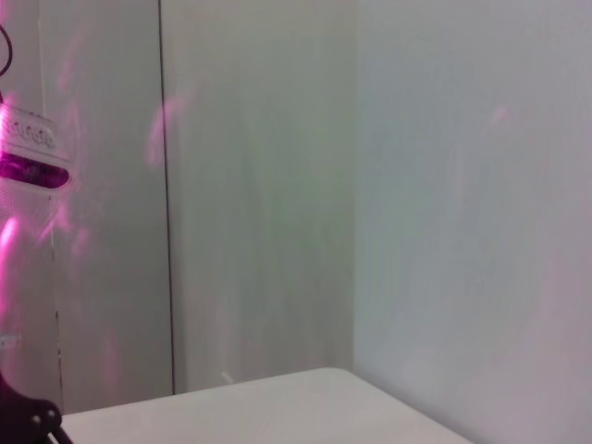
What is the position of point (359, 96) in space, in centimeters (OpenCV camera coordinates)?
(7.2, -16.0, 70.5)

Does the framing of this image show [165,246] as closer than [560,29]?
No

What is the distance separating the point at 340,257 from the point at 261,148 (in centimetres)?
31.3

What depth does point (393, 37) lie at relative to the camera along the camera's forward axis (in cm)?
63.5

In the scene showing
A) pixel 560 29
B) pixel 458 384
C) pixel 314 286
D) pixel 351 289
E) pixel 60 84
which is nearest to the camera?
pixel 560 29

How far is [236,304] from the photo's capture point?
3.987 feet

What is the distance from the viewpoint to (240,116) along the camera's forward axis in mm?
1133

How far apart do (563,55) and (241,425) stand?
1.537 ft

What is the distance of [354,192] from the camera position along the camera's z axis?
28.95 inches

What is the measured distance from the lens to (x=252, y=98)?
1083 millimetres

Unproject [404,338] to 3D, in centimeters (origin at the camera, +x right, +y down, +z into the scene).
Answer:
(12.0, 13.4, 65.8)

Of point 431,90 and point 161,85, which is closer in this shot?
point 431,90

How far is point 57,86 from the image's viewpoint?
1413 mm

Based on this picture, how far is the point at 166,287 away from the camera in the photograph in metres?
1.562

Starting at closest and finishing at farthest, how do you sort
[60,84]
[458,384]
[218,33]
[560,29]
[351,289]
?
[560,29] < [458,384] < [351,289] < [218,33] < [60,84]

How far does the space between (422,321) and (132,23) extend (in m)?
1.212

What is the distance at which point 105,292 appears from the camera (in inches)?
58.60

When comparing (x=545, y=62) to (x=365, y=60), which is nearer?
(x=545, y=62)

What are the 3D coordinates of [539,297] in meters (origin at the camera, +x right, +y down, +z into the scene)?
(0.203, 0.063, 0.484)

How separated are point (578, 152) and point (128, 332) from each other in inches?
52.39

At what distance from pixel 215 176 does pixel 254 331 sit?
36.3 cm

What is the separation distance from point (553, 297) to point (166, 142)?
4.071 feet

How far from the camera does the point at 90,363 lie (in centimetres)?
149.1
